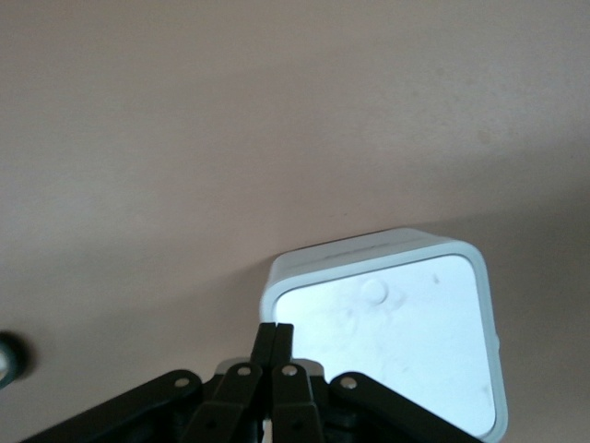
* **the white lid at (396, 342) vs point (18, 276) nearer:** white lid at (396, 342)
* **point (504, 100) / point (347, 353) distance (centimetres):** 27.7
* **point (347, 353) camera distance (centimetres):** 23.0
* **camera-to-point (410, 51) distance (centimetres):** 32.5
* **farther from lens, point (297, 401) or point (230, 197):** point (230, 197)
* **point (504, 100) distance from lens (centimetres):** 33.2
